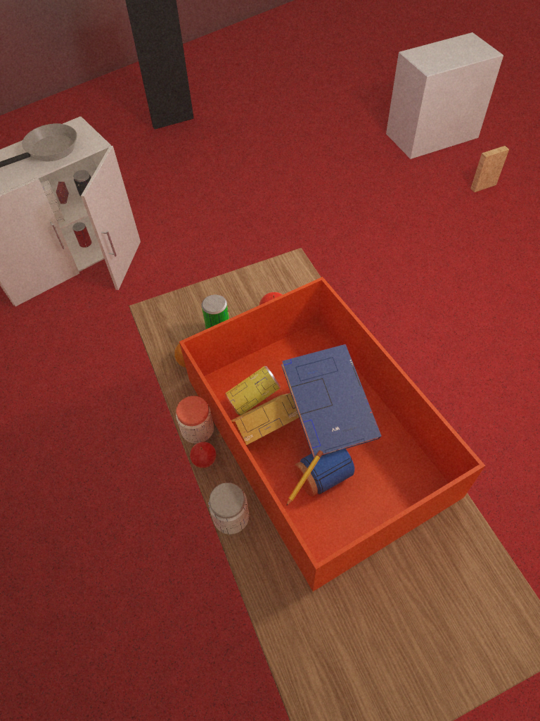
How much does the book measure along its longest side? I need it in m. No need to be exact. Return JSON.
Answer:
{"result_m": 0.2}
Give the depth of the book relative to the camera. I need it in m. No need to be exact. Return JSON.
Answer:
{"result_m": 1.3}
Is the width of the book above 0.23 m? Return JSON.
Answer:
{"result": false}
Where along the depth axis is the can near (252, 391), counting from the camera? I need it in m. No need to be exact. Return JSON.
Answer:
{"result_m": 1.3}
